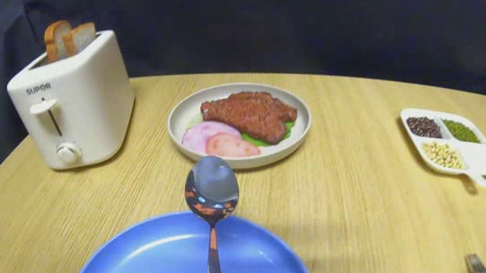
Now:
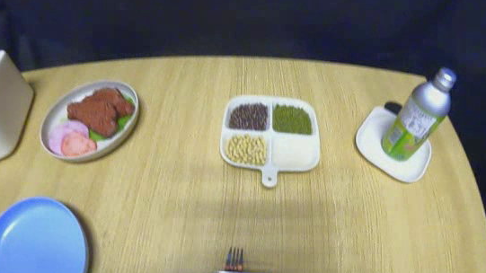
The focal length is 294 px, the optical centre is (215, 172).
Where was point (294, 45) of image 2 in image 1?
[415, 70]
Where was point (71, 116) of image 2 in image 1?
[209, 117]
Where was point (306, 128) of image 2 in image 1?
[475, 138]
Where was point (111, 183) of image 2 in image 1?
[299, 196]
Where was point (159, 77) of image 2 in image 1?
[302, 90]
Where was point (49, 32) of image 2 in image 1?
[143, 42]
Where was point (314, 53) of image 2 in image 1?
[431, 79]
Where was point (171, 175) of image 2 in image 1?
[376, 184]
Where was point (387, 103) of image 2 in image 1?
out of view
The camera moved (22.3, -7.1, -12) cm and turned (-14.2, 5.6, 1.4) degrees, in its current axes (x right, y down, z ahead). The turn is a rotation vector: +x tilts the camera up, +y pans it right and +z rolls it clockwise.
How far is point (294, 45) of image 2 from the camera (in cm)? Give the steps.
Match in image 1: (415, 70)
Lens distortion: too large to triangulate
Estimated depth ≈ 60.4 cm
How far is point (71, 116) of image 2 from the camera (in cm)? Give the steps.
Match in image 1: (209, 117)
Lens distortion: too large to triangulate
Estimated depth ≈ 50.3 cm
